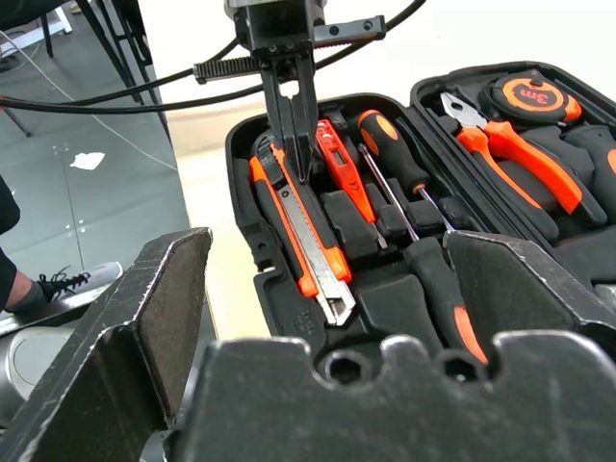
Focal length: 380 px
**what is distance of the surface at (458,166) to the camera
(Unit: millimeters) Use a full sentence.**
Seen from the camera, the surface at (458,166) lies at a depth of 254 millimeters.

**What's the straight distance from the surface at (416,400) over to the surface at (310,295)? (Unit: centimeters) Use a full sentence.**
The real-world distance between the surface at (416,400) and the surface at (310,295) is approximately 16.2 centimeters.

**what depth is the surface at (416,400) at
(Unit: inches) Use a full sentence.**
The z-distance from the camera to the surface at (416,400) is 1.8 inches.

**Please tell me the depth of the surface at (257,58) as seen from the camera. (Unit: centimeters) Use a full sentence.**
From the viewpoint of this photo, the surface at (257,58) is 23.0 centimeters away.

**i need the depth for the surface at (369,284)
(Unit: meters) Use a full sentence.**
Relative to the camera, the surface at (369,284) sits at a depth of 0.220 meters.

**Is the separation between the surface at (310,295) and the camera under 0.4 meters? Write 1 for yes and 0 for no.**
1

